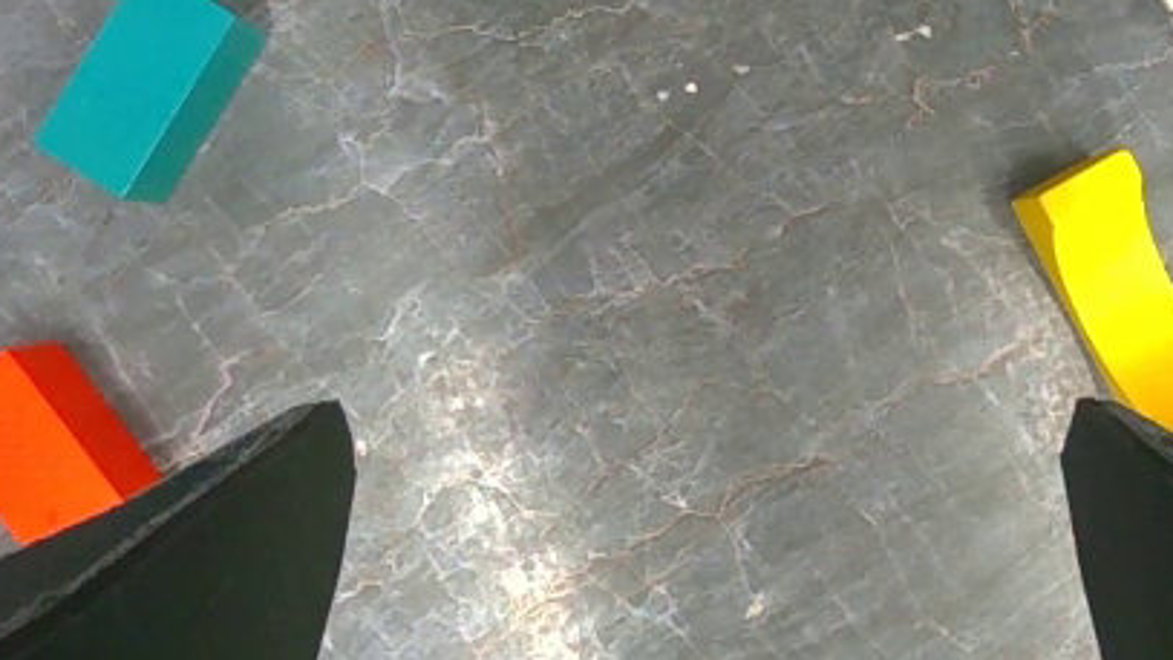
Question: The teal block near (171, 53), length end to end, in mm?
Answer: End to end, the teal block near (171, 53) spans about 50 mm.

